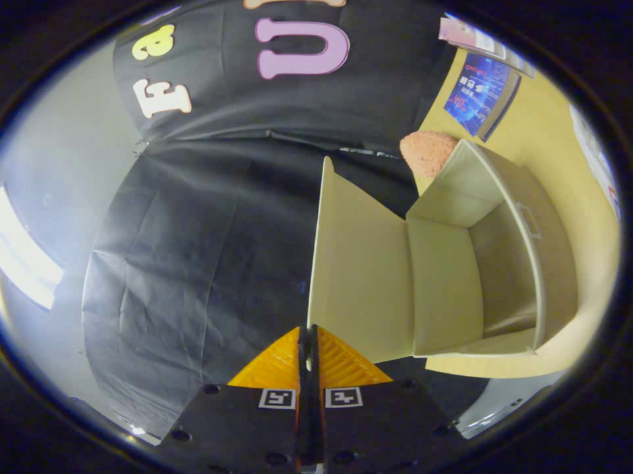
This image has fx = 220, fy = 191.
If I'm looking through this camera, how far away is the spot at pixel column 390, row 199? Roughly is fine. 74 cm.
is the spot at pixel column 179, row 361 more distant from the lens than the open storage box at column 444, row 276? Yes.
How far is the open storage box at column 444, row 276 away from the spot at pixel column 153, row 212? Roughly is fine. 90 cm.
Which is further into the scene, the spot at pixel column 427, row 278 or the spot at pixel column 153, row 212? The spot at pixel column 153, row 212.
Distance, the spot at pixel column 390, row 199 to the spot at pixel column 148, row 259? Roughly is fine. 88 cm.
